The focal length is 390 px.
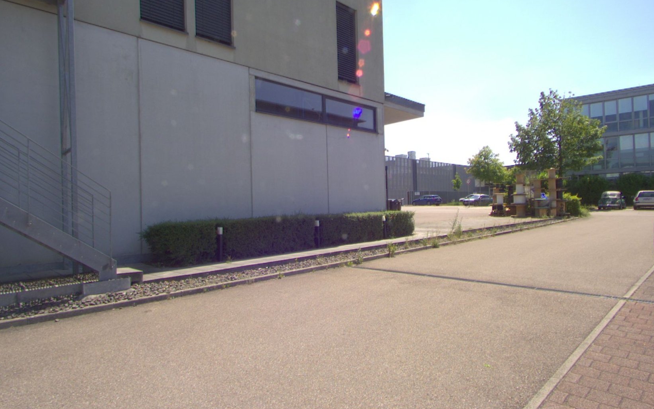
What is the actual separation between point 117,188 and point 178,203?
53.6 inches

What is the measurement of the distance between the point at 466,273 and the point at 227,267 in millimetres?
4693

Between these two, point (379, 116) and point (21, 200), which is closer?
point (21, 200)

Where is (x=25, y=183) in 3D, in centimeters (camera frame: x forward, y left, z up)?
(644, 490, 32)

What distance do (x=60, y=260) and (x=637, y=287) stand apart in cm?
1014

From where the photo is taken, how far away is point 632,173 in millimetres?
36283

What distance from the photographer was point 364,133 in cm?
1401

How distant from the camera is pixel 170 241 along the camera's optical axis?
26.0 ft

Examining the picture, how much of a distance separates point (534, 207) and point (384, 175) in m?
15.4

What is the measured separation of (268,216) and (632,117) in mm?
43876

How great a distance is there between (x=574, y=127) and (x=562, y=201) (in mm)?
11979

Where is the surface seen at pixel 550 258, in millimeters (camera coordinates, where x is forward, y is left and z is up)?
(9271, -5322, -1237)

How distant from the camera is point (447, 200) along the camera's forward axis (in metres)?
62.1

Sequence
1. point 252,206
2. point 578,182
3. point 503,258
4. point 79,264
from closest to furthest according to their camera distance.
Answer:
point 79,264, point 503,258, point 252,206, point 578,182

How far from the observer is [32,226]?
5532 mm

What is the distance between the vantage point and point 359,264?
941 centimetres

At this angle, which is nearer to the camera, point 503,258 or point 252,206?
point 503,258

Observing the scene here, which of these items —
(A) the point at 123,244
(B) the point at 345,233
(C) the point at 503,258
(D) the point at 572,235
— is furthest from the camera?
(D) the point at 572,235

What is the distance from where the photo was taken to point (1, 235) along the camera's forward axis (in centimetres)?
705

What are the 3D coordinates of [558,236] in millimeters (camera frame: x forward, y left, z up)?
(14365, -8562, -1140)

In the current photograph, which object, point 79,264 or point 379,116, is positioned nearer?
point 79,264

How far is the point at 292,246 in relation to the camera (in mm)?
10090

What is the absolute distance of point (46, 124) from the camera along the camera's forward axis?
24.7 ft
